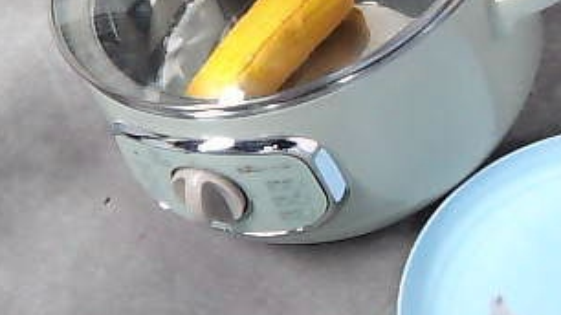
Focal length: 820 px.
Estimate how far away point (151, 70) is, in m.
0.490
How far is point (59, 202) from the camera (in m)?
0.555
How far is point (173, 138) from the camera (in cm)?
38.9
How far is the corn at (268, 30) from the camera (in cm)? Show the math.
Real size ≈ 4.2 cm
Endpoints: (247, 11), (303, 61)
Size in pixels = sqrt((303 - 247)^2 + (61 - 11)^2) = 75 px
Depth = focal length * real size / size in pixels = 820 * 4.2 / 75 = 45.9 cm
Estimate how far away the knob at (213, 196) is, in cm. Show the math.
Real size ≈ 3.9 cm
Endpoints: (172, 189), (247, 202)
Size in pixels = sqrt((247 - 172)^2 + (202 - 189)^2) = 76 px
Depth = focal length * real size / size in pixels = 820 * 3.9 / 76 = 42.1 cm
